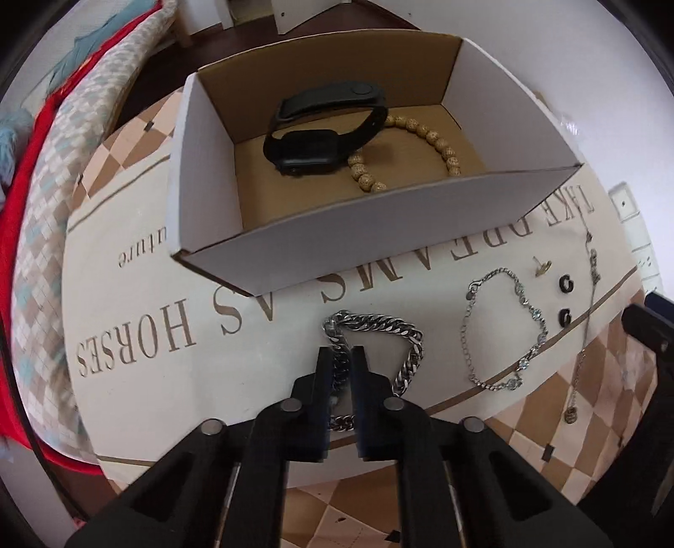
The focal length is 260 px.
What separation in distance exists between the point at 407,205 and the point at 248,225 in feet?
0.319

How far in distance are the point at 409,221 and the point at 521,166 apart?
0.100 metres

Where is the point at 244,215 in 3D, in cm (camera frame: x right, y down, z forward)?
(-5.7, -4.2, 14.3)

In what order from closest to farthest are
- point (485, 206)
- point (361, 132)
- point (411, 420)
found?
1. point (411, 420)
2. point (485, 206)
3. point (361, 132)

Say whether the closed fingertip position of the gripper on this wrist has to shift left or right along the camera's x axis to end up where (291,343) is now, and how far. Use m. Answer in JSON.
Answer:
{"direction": "left", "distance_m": 0.025}

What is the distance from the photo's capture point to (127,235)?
148 millimetres

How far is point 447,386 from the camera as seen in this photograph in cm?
12.3

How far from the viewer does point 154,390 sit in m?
0.125

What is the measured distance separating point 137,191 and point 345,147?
17.2 cm

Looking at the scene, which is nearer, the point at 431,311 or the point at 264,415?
the point at 264,415

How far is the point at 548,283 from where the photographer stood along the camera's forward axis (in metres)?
0.133

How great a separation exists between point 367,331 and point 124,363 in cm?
16.8

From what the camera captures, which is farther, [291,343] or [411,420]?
[291,343]

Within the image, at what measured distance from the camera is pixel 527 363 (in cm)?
12.3

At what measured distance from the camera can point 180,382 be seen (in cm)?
12.6

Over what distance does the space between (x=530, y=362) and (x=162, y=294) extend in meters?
0.236

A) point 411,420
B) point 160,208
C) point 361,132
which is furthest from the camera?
point 160,208

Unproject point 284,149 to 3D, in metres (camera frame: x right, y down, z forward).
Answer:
(-0.033, -0.083, 0.140)

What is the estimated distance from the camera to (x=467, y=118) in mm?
144

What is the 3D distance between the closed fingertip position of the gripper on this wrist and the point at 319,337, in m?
0.013

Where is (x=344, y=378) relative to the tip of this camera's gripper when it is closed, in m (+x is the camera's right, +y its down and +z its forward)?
(0.003, 0.012, -0.005)

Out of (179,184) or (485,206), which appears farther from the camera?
(485,206)

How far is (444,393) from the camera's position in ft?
0.401

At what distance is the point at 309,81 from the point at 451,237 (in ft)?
0.428

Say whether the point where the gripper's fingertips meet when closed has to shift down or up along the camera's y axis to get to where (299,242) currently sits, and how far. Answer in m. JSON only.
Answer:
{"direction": "up", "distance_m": 0.049}

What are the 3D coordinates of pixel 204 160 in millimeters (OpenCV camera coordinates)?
(-61, -57, 96)

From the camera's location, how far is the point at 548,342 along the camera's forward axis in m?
0.125
